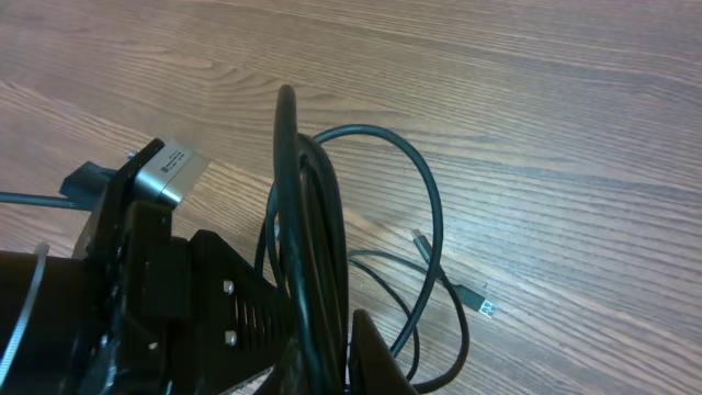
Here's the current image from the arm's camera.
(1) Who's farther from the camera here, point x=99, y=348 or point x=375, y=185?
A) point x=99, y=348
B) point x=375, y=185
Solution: B) point x=375, y=185
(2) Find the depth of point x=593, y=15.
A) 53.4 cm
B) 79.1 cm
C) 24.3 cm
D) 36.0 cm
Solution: D) 36.0 cm
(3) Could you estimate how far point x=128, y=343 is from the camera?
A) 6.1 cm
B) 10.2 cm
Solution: B) 10.2 cm
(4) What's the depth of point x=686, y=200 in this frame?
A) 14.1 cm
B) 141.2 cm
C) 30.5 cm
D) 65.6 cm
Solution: C) 30.5 cm
